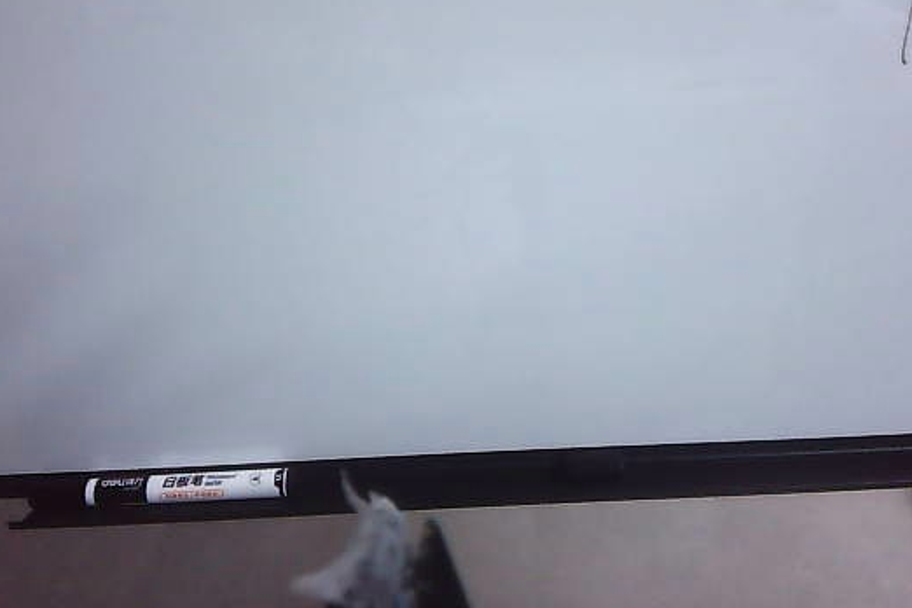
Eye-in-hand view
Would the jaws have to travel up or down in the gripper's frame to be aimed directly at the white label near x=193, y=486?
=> Down.
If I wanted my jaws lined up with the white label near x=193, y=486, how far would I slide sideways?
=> Left: 15.6 cm.
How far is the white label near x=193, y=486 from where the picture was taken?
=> Approximately 44.4 cm.
